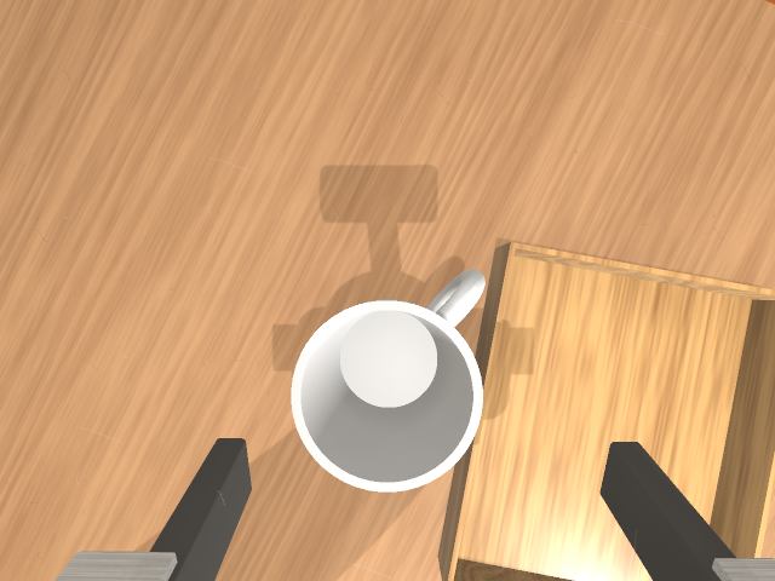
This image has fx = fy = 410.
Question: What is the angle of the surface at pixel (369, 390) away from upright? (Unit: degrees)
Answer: about 90°

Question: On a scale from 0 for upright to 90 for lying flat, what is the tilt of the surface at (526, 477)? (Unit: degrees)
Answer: about 90°

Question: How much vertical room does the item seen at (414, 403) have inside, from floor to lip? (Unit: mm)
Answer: about 85mm

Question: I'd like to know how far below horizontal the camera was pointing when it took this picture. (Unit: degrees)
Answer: about 89°

